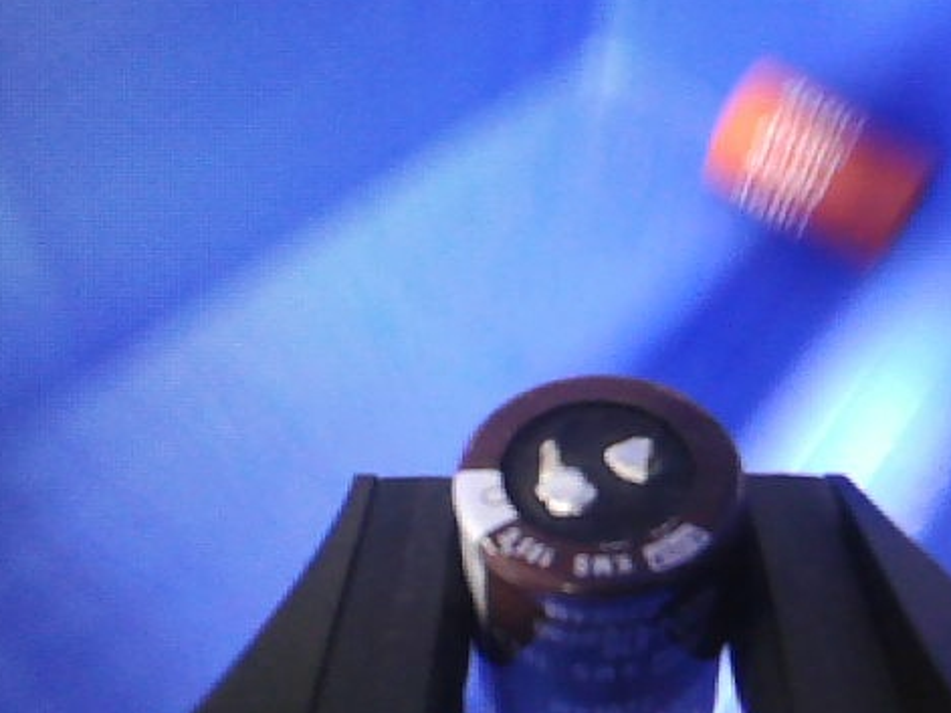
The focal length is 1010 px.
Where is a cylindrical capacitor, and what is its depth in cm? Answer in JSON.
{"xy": [596, 487], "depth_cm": 9.9}
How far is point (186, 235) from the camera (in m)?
0.299
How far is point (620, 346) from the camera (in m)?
0.340
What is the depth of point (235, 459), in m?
0.308
